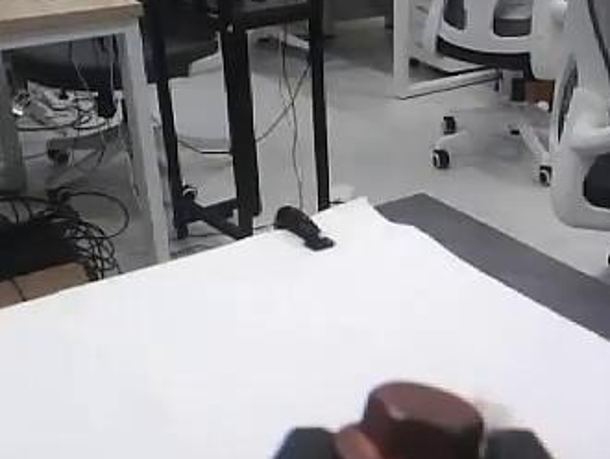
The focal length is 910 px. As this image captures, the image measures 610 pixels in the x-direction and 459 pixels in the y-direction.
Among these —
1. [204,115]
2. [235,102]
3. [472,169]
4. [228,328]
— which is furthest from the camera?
[204,115]

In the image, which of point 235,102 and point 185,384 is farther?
point 235,102

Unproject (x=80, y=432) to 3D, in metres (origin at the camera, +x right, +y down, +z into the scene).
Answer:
(-0.139, 0.127, 0.588)

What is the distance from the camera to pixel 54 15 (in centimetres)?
171.9

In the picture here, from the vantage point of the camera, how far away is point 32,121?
3411 millimetres

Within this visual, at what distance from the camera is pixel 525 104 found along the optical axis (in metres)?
3.351

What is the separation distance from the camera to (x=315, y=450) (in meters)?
0.108

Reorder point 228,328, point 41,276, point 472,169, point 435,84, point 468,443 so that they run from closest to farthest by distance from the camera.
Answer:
point 468,443, point 228,328, point 41,276, point 472,169, point 435,84

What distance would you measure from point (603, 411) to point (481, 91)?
3.331 meters

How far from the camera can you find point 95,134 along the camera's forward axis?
3.186 meters

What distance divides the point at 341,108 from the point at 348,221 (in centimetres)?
285.8

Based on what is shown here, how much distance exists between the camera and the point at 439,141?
10.581ft

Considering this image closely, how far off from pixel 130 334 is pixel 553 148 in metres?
1.387

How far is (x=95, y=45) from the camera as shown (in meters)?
2.703

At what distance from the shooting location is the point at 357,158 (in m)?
3.150

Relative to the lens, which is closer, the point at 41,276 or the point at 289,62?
the point at 41,276

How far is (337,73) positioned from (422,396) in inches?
161.75

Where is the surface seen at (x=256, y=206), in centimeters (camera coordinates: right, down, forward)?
(-13.5, -6.4, 256.3)

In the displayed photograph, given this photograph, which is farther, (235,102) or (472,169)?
(472,169)

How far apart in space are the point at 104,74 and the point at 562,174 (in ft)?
4.861

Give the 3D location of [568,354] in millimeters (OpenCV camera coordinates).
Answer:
(188, 90, 631)

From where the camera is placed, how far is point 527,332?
664 mm

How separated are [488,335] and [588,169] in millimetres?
1218
